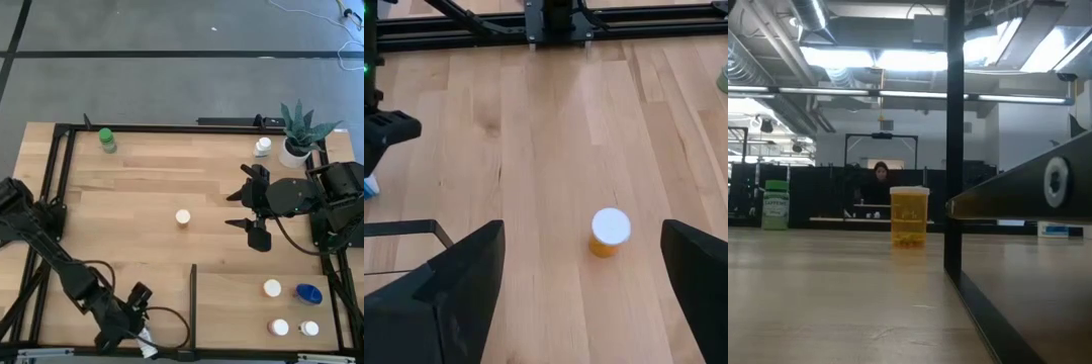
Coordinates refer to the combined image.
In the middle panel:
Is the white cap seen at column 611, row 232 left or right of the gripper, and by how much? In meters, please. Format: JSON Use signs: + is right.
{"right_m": 0.06}
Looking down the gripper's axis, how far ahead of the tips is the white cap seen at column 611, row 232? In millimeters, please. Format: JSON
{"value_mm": 232}
